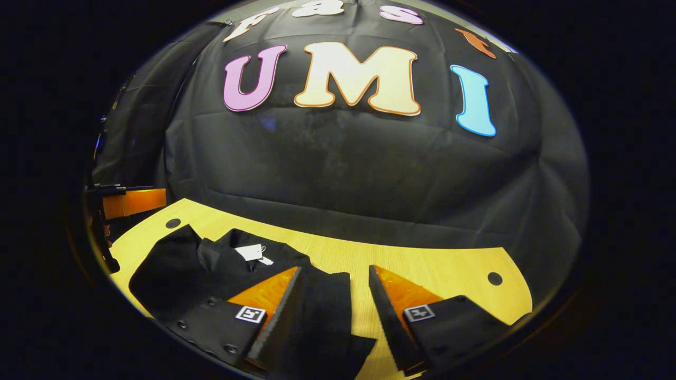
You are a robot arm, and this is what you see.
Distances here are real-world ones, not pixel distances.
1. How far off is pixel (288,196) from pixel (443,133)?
approx. 52.3 cm
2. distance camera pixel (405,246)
approx. 57.3 cm
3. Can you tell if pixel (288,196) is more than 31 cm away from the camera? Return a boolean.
true
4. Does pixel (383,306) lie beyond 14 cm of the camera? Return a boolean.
false
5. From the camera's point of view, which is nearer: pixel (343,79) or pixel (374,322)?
pixel (374,322)
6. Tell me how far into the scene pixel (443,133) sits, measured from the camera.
approx. 38.6 cm
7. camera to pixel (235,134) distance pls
approx. 47.4 cm
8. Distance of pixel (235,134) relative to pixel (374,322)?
approx. 66.4 cm
